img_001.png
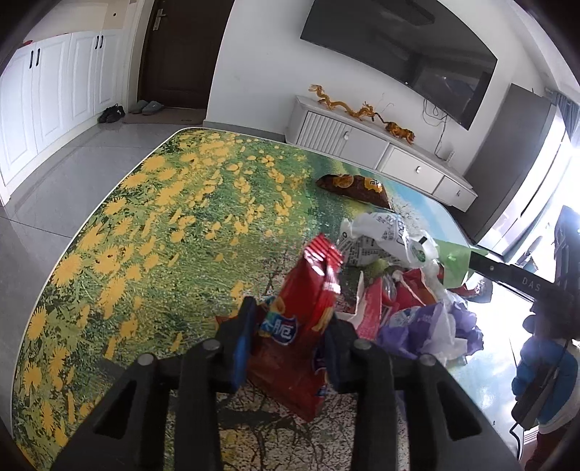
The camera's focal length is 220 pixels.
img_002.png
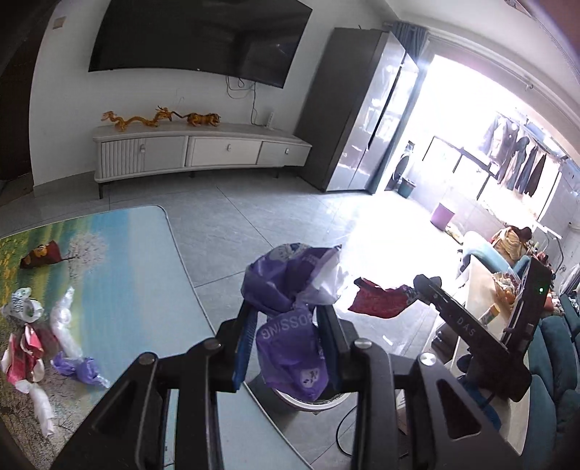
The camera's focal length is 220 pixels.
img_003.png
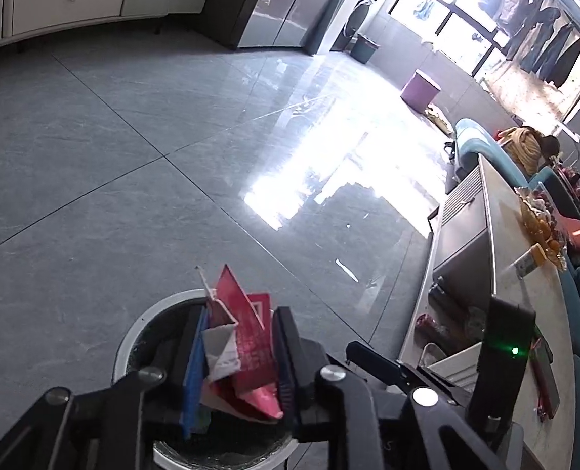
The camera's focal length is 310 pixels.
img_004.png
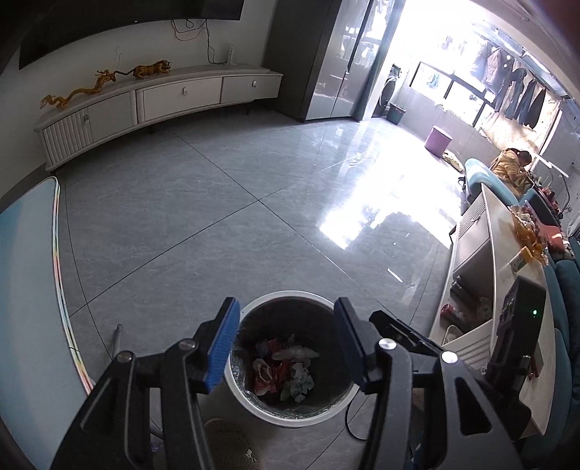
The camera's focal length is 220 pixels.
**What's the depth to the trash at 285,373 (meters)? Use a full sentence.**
The image puts the trash at 285,373 at a depth of 0.47 m.

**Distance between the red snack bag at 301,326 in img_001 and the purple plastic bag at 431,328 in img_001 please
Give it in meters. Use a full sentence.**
The direct distance between the red snack bag at 301,326 in img_001 and the purple plastic bag at 431,328 in img_001 works out to 0.08 m.

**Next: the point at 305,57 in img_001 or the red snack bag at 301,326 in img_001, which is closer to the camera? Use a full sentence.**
Of the point at 305,57 in img_001 and the red snack bag at 301,326 in img_001, the lower depth value goes to the red snack bag at 301,326 in img_001.

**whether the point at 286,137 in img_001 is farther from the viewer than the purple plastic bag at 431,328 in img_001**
Yes

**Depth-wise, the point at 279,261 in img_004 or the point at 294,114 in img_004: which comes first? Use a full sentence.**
Comparing the point at 279,261 in img_004 with the point at 294,114 in img_004, the nearer to the camera is the point at 279,261 in img_004.

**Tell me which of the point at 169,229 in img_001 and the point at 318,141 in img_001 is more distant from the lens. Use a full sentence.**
Of the point at 169,229 in img_001 and the point at 318,141 in img_001, the camera is farther from the point at 318,141 in img_001.

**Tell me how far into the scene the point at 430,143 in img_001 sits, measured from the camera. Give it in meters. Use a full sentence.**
The point at 430,143 in img_001 lies at roughly 1.50 m from the camera.

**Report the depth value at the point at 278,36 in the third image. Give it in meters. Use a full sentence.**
The estimated depth of the point at 278,36 in the third image from the camera is 1.83 m.

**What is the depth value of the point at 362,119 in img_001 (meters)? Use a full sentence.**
The camera depth at the point at 362,119 in img_001 is 1.29 m.

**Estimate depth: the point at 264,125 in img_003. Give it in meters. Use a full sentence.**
In camera coordinates, the point at 264,125 in img_003 has a depth of 1.23 m.

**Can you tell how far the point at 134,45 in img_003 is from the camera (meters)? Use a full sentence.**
The point at 134,45 in img_003 is at a depth of 1.20 m.

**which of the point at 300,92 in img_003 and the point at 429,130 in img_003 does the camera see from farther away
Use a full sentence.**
Between the point at 300,92 in img_003 and the point at 429,130 in img_003, the one lying at greater depth is the point at 429,130 in img_003.

